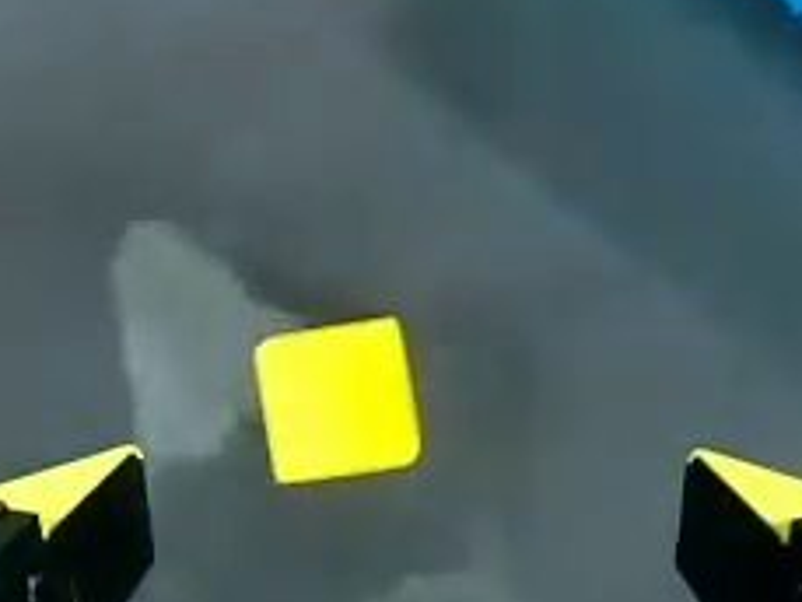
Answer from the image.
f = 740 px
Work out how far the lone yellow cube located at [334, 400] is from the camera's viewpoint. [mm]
150 mm
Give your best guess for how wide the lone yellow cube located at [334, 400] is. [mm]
34 mm
